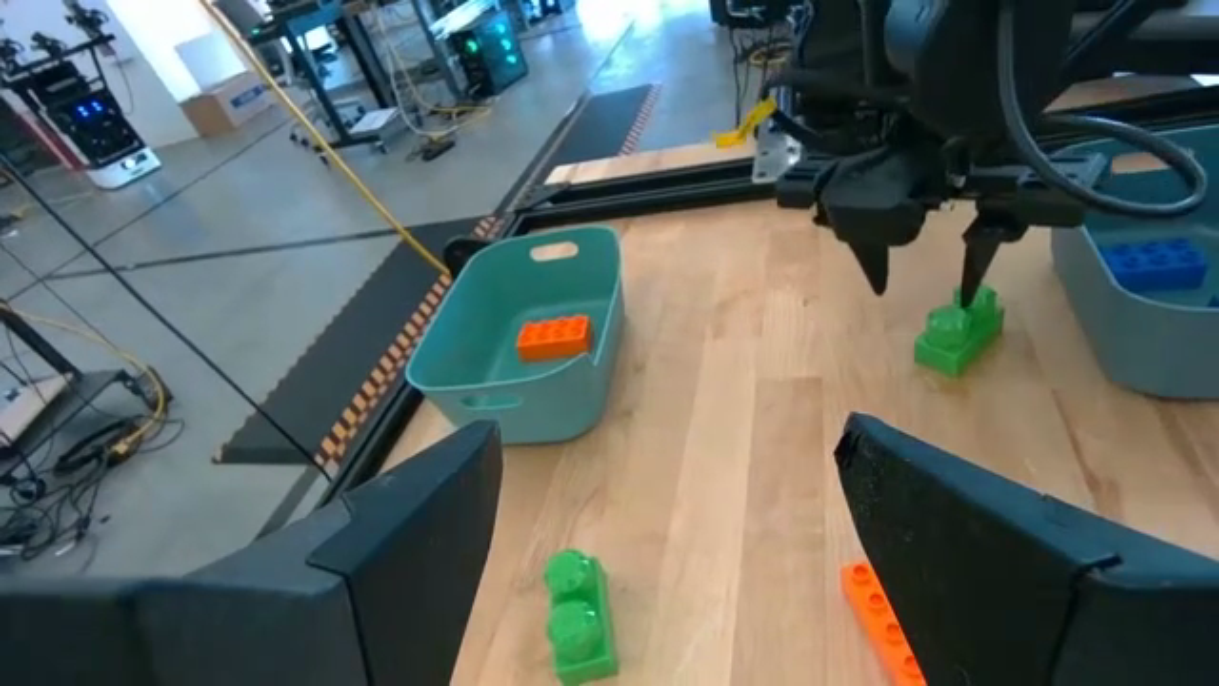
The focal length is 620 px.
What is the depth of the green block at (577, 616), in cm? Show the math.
Physical size ≈ 3.2 cm
Endpoints: (549, 620), (608, 612)
Size in pixels = √((608 − 549)² + (620 − 612)²) = 60 px
Depth = focal length × physical size ÷ size in pixels = 620 × 3.2 ÷ 60 = 33.1 cm
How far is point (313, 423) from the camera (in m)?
2.078
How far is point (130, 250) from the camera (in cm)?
419.7
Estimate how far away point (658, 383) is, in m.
0.499
